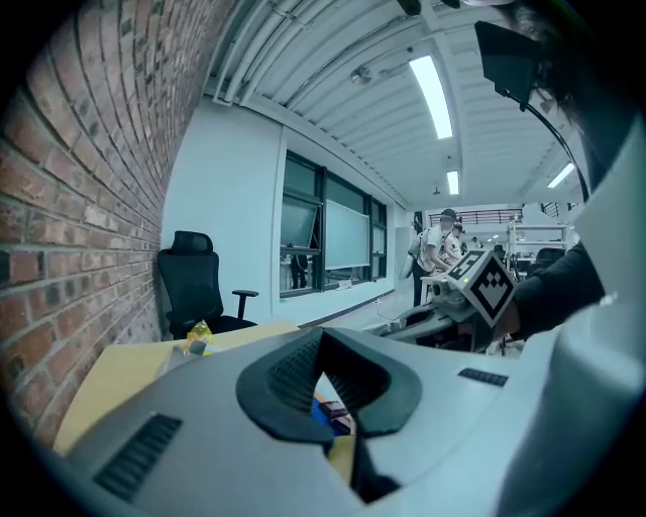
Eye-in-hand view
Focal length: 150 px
[request] Estimate the true distance between point column 247, row 148 and the yellow wrapper @ column 197, row 340.
[reply] The straight-line distance between point column 247, row 148 and the yellow wrapper @ column 197, row 340 is 185cm.
[request] Need depth of the yellow wrapper @ column 197, row 340 from the camera.
[reply] The camera depth at the yellow wrapper @ column 197, row 340 is 21cm.
[request] Point column 243, row 260 further away than point column 390, row 265?
[reply] No.
[request] Tell me by how much point column 344, row 197 is farther from the camera than point column 263, row 300.
[reply] The camera's distance to point column 344, row 197 is greater than its distance to point column 263, row 300 by 160cm.
[request] Is point column 281, row 181 at less than 90cm from the camera?
[reply] No.
